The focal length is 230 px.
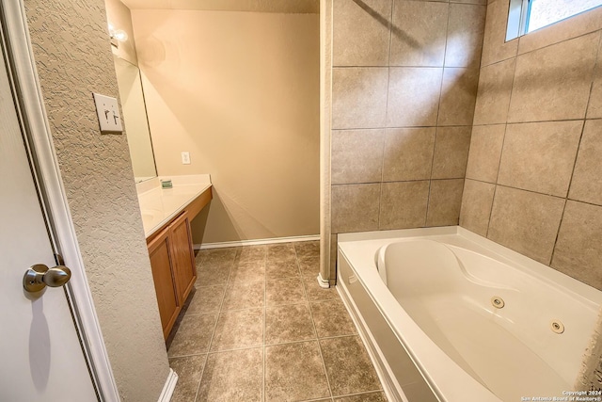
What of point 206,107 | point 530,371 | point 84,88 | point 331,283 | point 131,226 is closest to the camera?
point 84,88

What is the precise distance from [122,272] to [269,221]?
1941 millimetres

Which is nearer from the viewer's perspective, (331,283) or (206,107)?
(331,283)

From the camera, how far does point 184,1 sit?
2035mm

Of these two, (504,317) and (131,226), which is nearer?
(131,226)

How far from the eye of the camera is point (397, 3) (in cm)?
152

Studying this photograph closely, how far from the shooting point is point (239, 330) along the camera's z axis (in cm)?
158

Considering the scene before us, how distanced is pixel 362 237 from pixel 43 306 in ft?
5.65

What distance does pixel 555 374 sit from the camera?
1.11 m

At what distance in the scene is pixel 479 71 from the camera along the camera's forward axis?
165cm

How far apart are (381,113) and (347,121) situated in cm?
25

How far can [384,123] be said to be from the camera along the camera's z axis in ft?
5.49

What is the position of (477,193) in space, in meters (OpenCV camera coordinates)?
(1.32, -0.06, 1.73)

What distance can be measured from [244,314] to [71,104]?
1.57 m

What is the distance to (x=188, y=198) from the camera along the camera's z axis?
189cm

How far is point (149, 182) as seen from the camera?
90.5 inches

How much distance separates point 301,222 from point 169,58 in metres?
2.18

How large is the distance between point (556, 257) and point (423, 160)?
92cm

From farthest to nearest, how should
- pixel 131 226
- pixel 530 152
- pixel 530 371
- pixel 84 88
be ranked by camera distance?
pixel 530 152
pixel 530 371
pixel 131 226
pixel 84 88

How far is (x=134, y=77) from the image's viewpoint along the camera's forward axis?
2.19m

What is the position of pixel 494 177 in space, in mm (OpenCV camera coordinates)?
(1329, -162, 1585)

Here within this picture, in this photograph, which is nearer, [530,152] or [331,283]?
[530,152]

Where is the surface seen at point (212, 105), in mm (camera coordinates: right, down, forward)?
(-923, -986, 2393)
